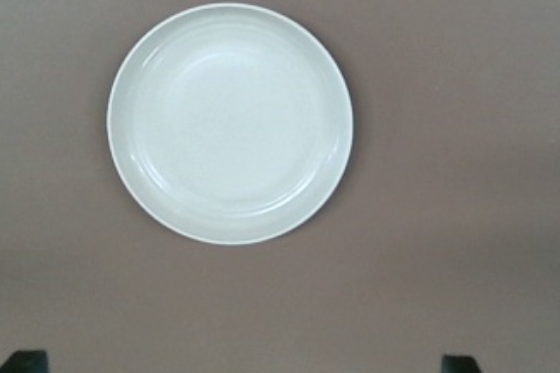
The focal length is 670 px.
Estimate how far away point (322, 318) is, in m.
0.593
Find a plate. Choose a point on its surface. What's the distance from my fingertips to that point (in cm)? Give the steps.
Where the fingertips would meet: pixel (250, 370), depth ≈ 16.4 cm
Plate: pixel (231, 100), depth ≈ 55.2 cm
Ahead = object depth − fingertip depth = 55.2 − 16.4 = 38.8 cm
Right of the fingertips ≈ -4.2 cm
Down from the fingertips ≈ -8.3 cm
Straight-line distance = √(ahead² + right² + down²) = √(38.8² + (-4.2)² + (-8.3)²) = 39.9 cm
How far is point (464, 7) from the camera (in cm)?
54.1
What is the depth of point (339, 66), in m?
0.551
